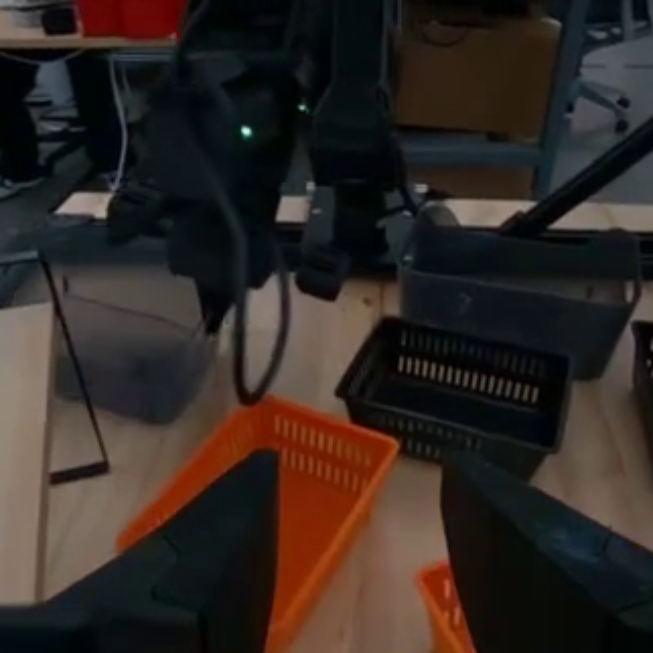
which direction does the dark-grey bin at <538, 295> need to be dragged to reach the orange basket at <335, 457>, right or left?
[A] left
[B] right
[A] left
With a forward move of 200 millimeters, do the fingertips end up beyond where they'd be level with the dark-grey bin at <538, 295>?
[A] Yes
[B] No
[B] No
